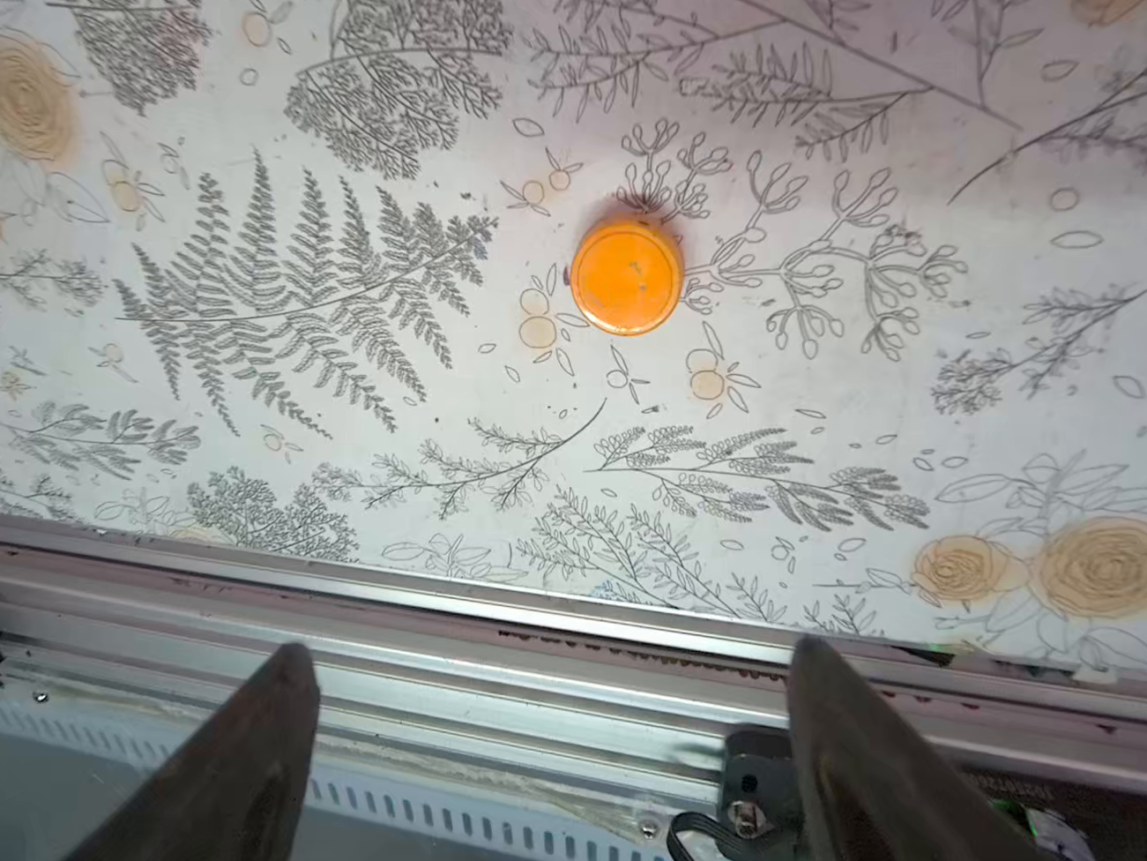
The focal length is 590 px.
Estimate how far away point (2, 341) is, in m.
0.264
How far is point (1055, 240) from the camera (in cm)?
17.5
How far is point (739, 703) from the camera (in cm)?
25.1
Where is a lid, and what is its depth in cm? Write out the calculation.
Location: (625, 270)
Edges: (601, 328), (652, 227)
Apparent span = sqrt((652 - 601)^2 + (328 - 227)^2) = 113 px
Real span: about 3.5 cm
Distance = focal length * real span / apparent span = 590 * 3.5 / 113 = 18.3 cm
